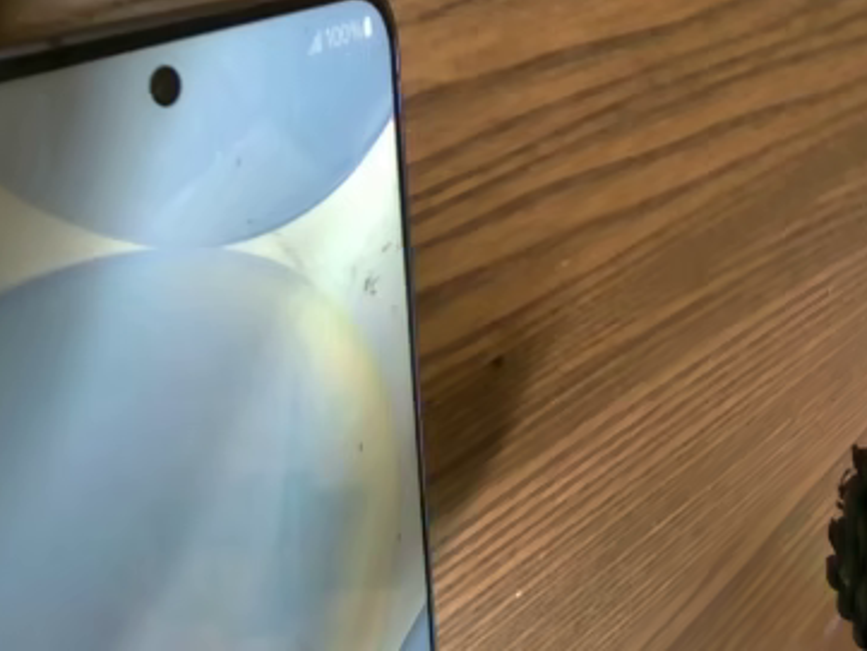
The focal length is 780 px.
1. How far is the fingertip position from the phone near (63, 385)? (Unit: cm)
roughly 4.8cm
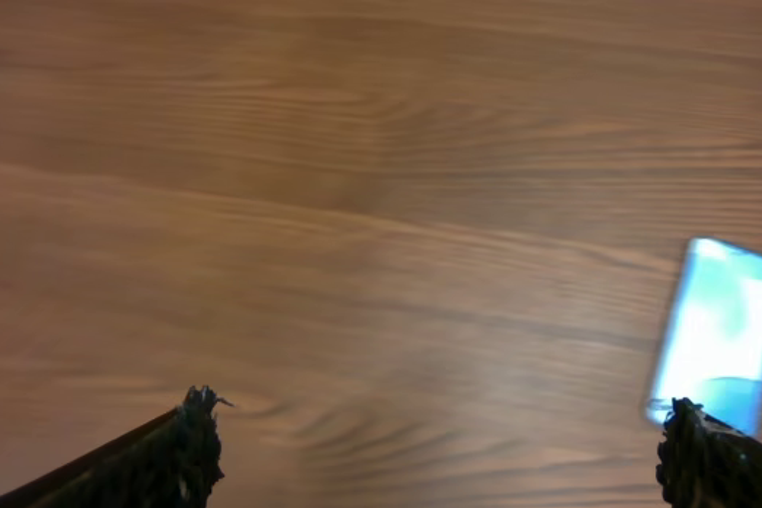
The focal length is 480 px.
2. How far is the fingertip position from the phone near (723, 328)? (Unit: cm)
roughly 34.8cm
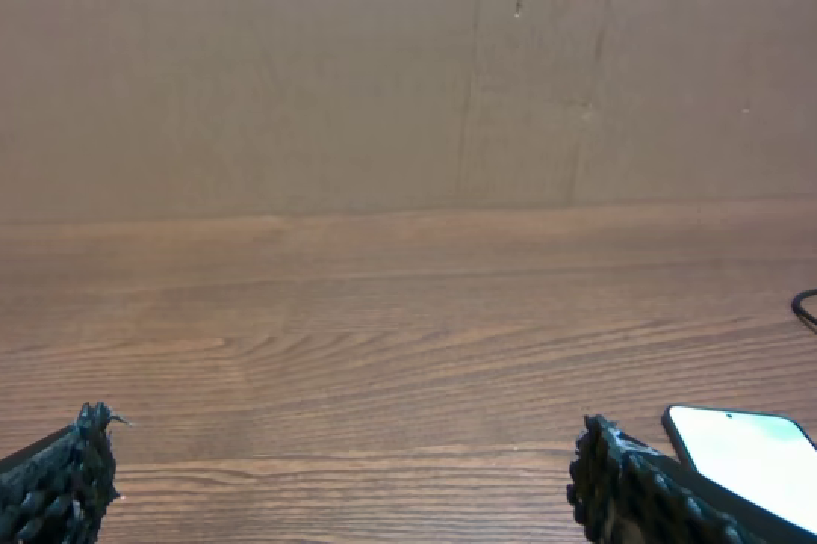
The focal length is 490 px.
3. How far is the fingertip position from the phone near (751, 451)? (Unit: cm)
roughly 31.2cm
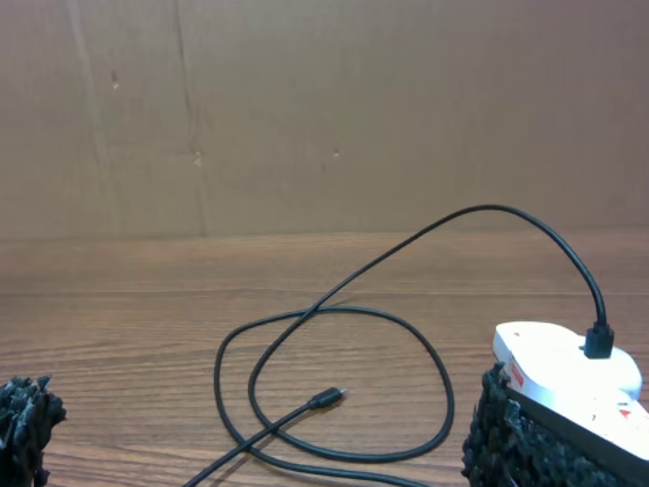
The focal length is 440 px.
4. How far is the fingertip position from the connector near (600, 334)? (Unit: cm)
roughly 26.8cm
